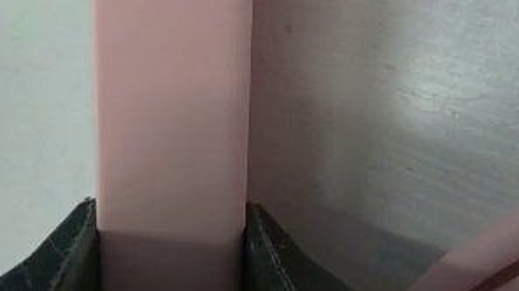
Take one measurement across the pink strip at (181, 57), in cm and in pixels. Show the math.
True span ≈ 2.6 cm
Endpoints: (97, 57), (248, 57)
Apparent span = 248 - 97 = 151 px
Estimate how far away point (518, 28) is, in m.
0.111
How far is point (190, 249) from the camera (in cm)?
12.6
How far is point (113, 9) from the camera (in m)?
0.115
